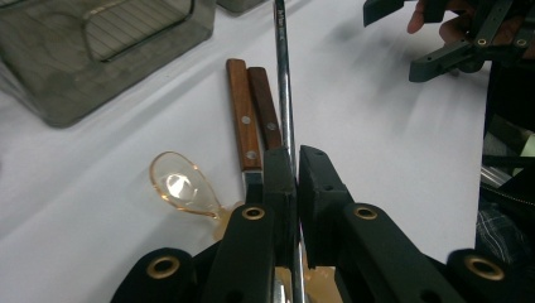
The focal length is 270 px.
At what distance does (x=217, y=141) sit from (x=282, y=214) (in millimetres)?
119

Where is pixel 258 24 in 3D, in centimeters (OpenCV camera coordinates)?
(-1.0, -12.6, 27.2)

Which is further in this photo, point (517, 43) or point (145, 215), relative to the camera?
point (517, 43)

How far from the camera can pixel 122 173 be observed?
0.529 ft

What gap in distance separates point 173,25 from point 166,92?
0.155 feet

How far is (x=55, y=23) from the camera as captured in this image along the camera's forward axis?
124 mm

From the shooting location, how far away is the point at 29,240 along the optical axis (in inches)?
5.25

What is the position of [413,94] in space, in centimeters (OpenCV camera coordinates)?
(14.8, -5.8, 27.7)

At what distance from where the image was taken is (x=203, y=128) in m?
0.192

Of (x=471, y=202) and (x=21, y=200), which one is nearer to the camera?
(x=21, y=200)

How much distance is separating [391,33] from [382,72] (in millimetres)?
84

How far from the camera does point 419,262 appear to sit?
0.053 meters

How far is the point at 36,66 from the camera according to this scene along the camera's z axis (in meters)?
0.130

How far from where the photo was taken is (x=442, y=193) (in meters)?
0.216

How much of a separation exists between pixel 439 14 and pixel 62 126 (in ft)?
1.052

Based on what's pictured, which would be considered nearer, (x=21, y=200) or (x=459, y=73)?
(x=21, y=200)

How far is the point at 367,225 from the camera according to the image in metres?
0.065

